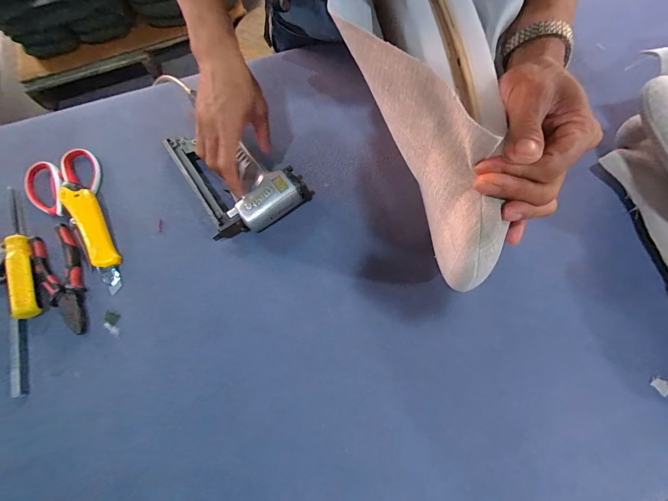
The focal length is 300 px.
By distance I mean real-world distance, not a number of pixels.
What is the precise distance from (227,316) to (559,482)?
434 millimetres

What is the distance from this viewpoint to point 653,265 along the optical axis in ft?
1.29

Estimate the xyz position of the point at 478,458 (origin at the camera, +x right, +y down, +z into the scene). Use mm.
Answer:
(165, 238, 344)

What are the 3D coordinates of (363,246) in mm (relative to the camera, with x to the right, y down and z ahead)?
(41, -5, 415)

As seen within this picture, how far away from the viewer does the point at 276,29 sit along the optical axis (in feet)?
1.68

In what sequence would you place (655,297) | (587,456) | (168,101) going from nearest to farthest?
(587,456) < (655,297) < (168,101)

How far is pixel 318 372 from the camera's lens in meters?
0.37

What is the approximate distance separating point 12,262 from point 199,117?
300 mm

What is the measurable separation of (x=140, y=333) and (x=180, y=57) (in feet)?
5.02

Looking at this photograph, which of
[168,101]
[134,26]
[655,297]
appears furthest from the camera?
[134,26]

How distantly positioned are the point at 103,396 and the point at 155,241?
0.657 ft

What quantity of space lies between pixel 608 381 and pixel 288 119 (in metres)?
0.56

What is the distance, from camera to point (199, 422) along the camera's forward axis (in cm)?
35.4

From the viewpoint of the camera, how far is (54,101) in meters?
1.26

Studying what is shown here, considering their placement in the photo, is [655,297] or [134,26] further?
[134,26]

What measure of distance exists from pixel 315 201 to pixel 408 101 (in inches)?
8.75

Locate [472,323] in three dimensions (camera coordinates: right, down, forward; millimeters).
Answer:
(175, 93, 380)

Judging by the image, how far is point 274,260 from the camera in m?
0.41

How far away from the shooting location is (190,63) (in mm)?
1466

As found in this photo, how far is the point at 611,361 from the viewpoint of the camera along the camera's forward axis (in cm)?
36.8

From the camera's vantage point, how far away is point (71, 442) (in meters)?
0.36

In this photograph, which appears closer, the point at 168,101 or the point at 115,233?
the point at 115,233

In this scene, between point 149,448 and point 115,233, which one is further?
point 115,233
